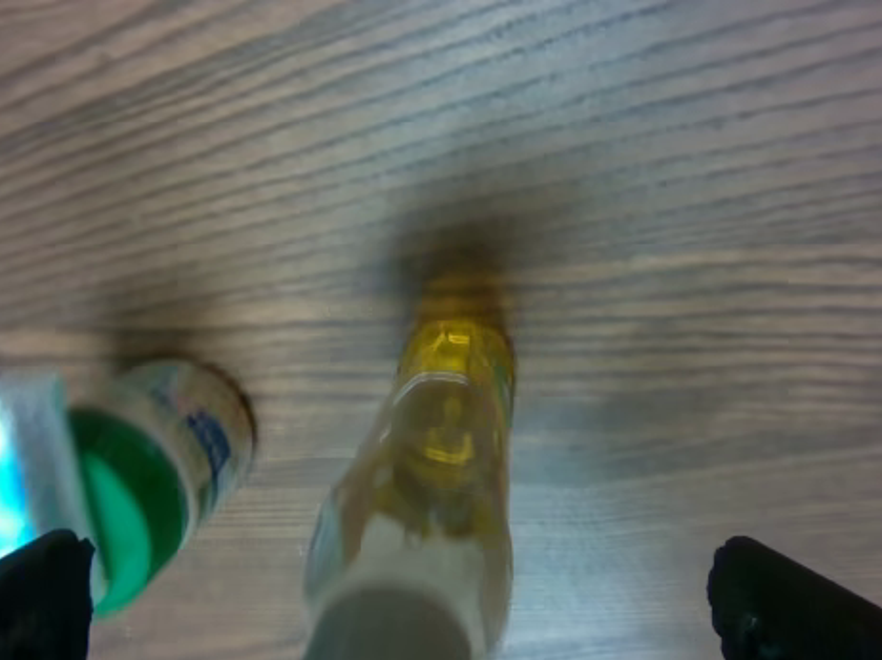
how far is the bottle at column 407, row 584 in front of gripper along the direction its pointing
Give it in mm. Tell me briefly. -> About 10 millimetres, forward only.
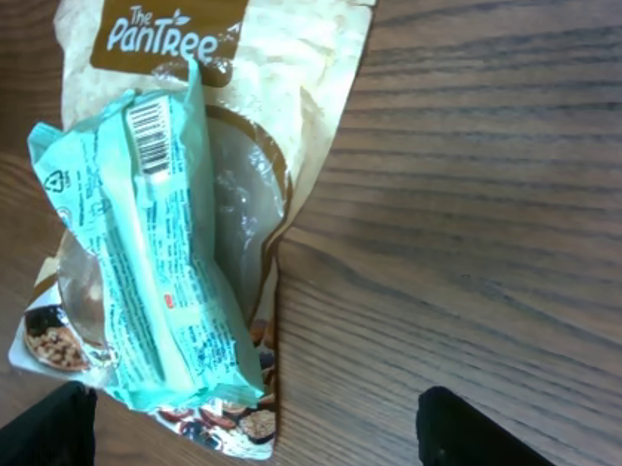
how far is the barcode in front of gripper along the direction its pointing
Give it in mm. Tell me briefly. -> About 101 millimetres, forward only.
